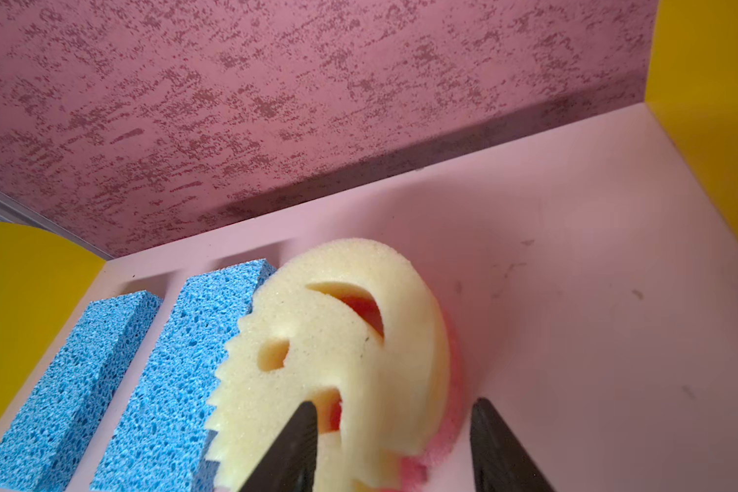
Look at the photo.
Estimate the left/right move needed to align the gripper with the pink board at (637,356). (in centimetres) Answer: 9 cm right
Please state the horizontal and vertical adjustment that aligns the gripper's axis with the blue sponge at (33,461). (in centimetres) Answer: 21 cm left, 12 cm down
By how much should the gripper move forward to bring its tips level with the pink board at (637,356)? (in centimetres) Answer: approximately 2 cm
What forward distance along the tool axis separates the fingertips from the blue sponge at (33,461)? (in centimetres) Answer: approximately 6 cm
